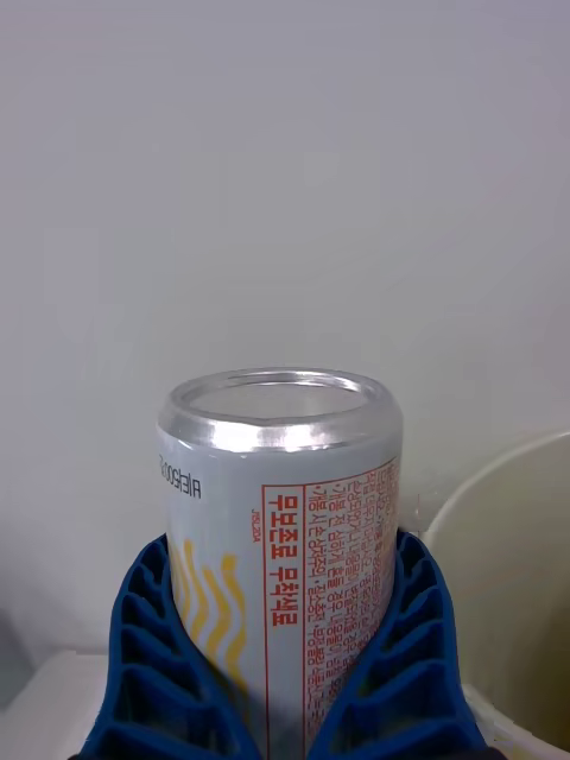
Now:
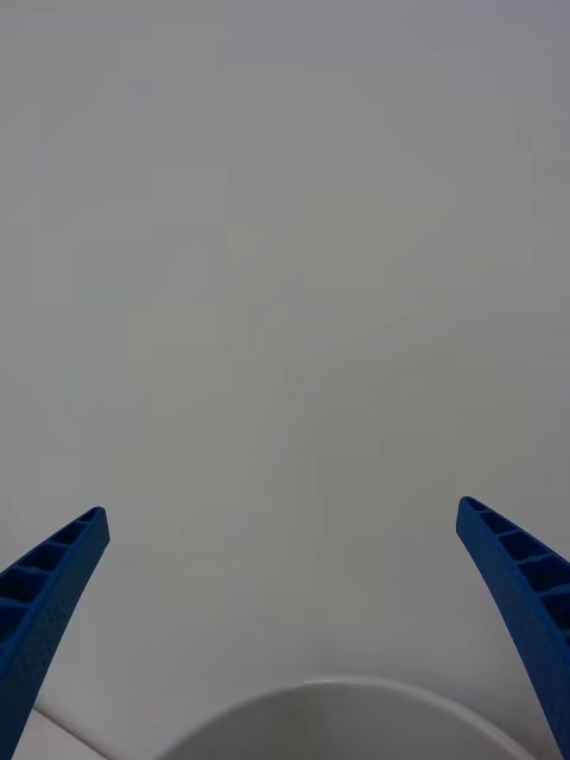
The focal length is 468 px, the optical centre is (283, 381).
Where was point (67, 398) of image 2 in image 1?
[46, 423]
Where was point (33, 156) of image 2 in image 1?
out of view
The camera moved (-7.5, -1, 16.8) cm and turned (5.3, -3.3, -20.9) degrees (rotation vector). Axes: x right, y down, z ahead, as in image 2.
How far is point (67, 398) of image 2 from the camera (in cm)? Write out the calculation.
Same point in image 1: (46, 423)
Lens distortion: small
With the camera's turn undone = (46, 423) rotated by (-5.3, 3.3, 20.9) degrees = (70, 383)
Shift in y = 383 − 398 = -15 px
Pixels from centre = 383 − 381 = 2 px
Depth = (focal length × move down − pixels from centre × move ahead) ÷ shift = (468 × (-1) − 2 × 16.8) ÷ (-15) = (-468 − 33.6) ÷ (-15) = -501.6 ÷ (-15) = 33.4 cm
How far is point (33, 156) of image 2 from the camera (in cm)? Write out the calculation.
Same point in image 1: out of view, so can't triangulate
Depth ≈ 32.4 cm
